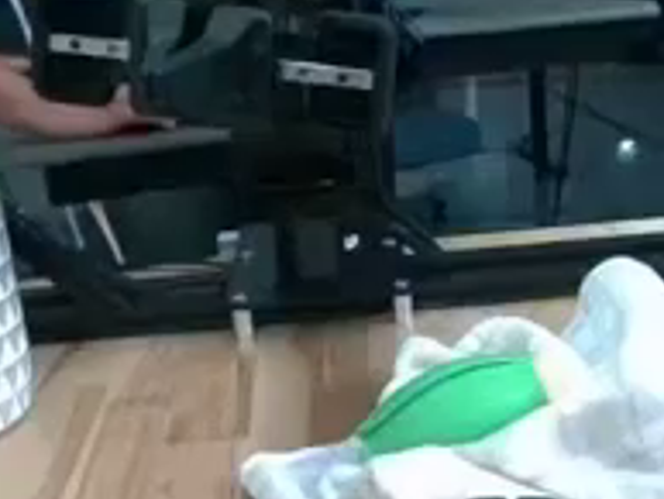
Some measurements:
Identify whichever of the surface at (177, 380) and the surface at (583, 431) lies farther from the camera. surface at (177, 380)
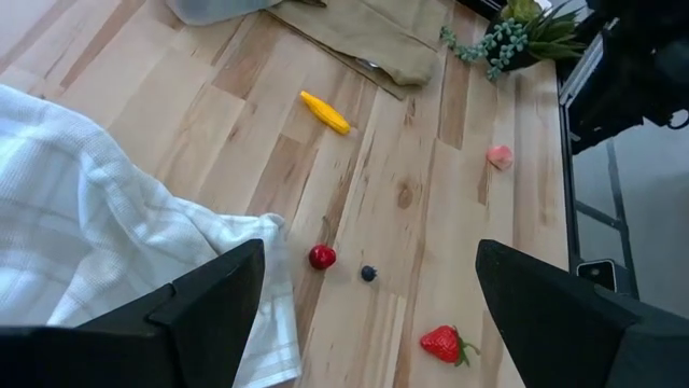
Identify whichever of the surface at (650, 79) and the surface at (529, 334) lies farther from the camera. surface at (650, 79)
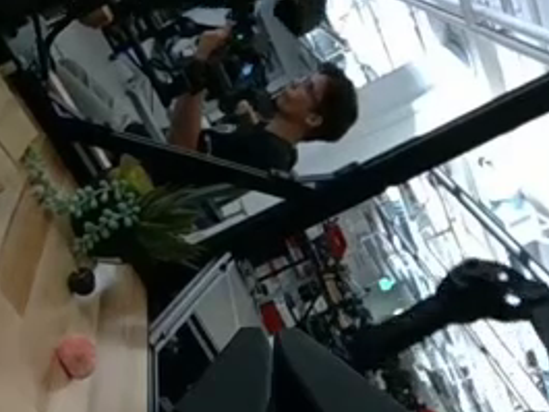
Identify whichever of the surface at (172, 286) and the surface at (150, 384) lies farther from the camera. surface at (172, 286)
